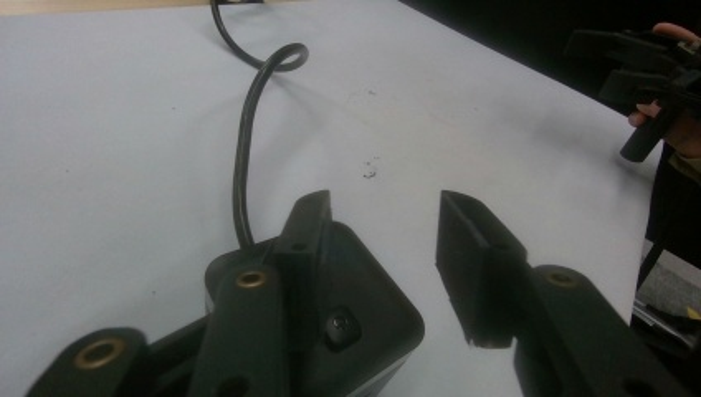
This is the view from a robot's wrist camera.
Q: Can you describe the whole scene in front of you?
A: Your two dark gripper jaws are open over a white tabletop, with a black device partly behind the left one and its cable looping away toward the far edge. A few small dark marks are on the table's surface. At the right, a person's hand holds another dark piece of equipment beside the table.
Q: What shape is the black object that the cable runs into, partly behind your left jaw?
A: It is a squarish block with rounded corners.
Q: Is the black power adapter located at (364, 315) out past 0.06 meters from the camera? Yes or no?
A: yes
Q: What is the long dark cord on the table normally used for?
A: A cord like that normally carries electrical power or signals to a device.
